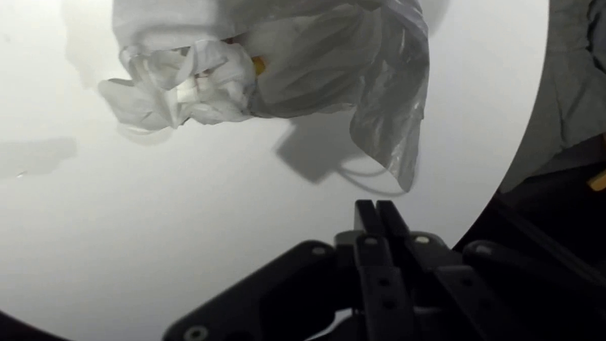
I'd like to know the distance between the spot at <197, 145> and the spot at <271, 226>.
a: 109 millimetres
b: 202 millimetres
c: 58 millimetres
d: 31 millimetres

b: 202 millimetres

Distance from camera: which is greater, the spot at <178, 65> or the spot at <103, 253>?
a: the spot at <103, 253>
b: the spot at <178, 65>

a: the spot at <103, 253>

Give an estimate of the distance between the spot at <227, 265> and the spot at <63, 287>.
a: 142 millimetres
b: 78 millimetres
c: 43 millimetres
d: 259 millimetres

d: 259 millimetres

What's the camera's distance to the spot at <227, 265>?
a: 1373 millimetres
b: 682 millimetres

b: 682 millimetres

Depth comparison between the spot at <233, 56> and the spot at <271, 226>: which is farther?
a: the spot at <271, 226>
b: the spot at <233, 56>

a: the spot at <271, 226>

What distance is the spot at <197, 145> from the camera at?
a: 1128 millimetres
b: 552 millimetres
c: 270 millimetres
d: 132 millimetres

b: 552 millimetres

I'm wondering how far the spot at <103, 253> is from the spot at <233, 56>.
a: 210 millimetres
b: 115 millimetres
c: 384 millimetres
d: 701 millimetres

c: 384 millimetres

